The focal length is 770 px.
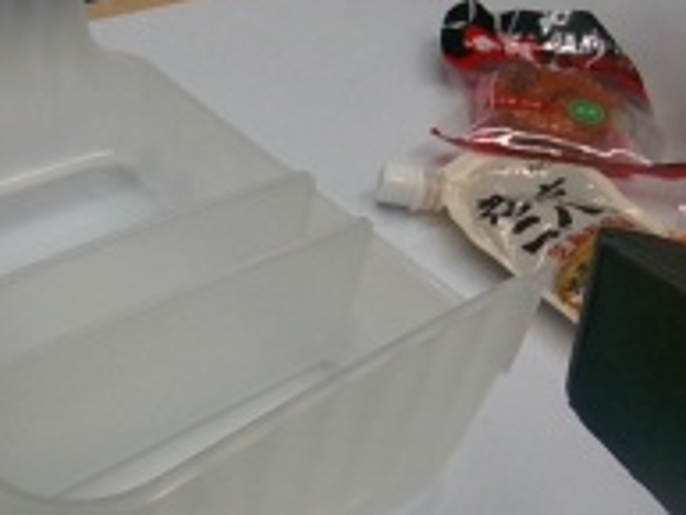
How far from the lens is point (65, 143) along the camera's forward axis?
0.338 m

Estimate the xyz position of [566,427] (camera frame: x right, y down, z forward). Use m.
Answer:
(0.072, 0.056, 0.265)

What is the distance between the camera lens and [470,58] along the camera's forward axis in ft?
1.456

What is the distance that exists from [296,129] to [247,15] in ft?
0.486

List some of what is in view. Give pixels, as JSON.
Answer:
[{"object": "clear box", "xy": [175, 381]}]

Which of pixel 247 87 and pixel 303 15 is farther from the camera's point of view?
pixel 303 15

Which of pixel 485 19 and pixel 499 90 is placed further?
pixel 485 19

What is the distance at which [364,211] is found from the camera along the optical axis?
34.6 cm

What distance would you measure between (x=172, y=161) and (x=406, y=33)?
0.241m

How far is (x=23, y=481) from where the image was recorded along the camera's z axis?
200mm

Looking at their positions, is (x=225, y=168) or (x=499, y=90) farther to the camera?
(x=499, y=90)

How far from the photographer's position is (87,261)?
0.204m

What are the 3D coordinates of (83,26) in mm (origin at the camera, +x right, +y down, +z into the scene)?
(-108, -97, 313)

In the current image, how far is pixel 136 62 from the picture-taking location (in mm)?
319

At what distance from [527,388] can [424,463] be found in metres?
0.078

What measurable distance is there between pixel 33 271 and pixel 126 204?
0.441ft

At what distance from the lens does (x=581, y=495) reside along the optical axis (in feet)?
0.804

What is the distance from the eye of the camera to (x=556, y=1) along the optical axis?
1.883ft
